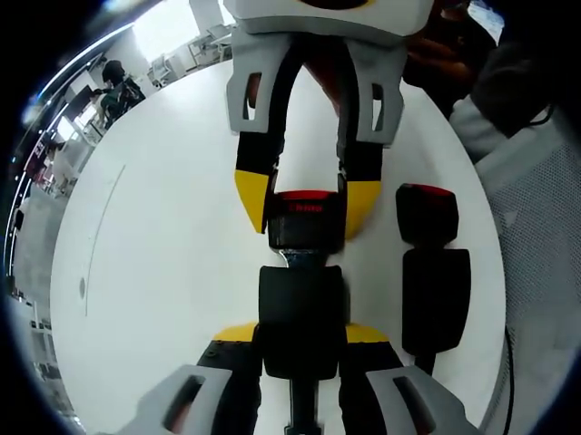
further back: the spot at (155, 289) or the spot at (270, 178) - The spot at (155, 289)
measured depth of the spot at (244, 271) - 142 millimeters
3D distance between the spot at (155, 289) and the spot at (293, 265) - 142 millimeters
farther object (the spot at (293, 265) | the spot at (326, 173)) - The spot at (326, 173)
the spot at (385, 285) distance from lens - 127 millimeters
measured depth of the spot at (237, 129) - 90 millimeters
